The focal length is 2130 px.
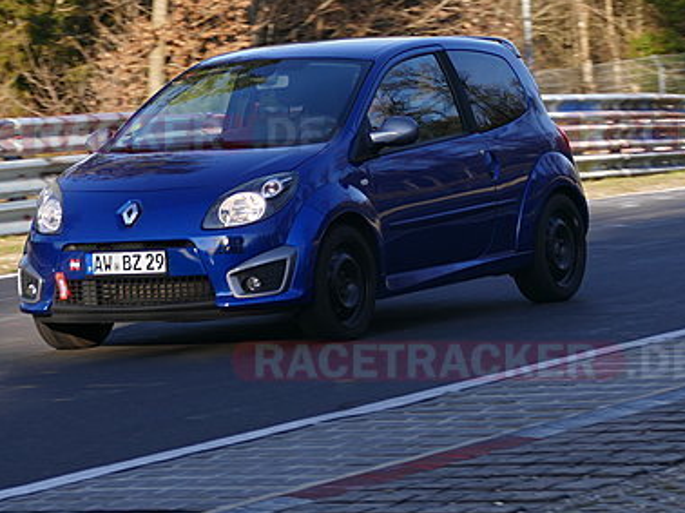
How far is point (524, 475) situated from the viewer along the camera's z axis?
7.50m

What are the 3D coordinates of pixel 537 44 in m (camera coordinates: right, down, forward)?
(5.26, -5.72, 57.28)

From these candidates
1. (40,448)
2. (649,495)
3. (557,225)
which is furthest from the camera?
(557,225)

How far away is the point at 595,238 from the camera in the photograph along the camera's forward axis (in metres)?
18.0

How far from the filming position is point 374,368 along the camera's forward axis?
1068 centimetres

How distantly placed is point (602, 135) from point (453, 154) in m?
20.2

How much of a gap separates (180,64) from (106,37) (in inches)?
63.4

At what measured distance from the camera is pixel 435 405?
9389 mm

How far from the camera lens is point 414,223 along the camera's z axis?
39.6ft

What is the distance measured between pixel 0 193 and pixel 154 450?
40.9ft

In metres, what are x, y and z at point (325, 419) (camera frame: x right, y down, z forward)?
(-0.07, 0.69, 9.11)

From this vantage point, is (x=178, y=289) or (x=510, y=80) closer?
(x=178, y=289)

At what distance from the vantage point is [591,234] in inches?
727

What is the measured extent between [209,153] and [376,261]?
3.58 feet

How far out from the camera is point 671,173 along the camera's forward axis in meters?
29.5

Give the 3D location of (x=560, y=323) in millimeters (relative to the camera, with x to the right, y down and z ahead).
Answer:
(1250, 385, 12190)

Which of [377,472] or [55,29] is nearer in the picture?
[377,472]

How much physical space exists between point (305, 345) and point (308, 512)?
4.40 m

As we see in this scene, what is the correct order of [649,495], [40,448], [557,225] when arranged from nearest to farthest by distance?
[649,495] → [40,448] → [557,225]

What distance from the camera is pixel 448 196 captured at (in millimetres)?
12371

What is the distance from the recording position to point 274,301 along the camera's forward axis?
36.3 ft

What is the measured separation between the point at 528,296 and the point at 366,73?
1.97 meters

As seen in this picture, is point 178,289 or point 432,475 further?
point 178,289
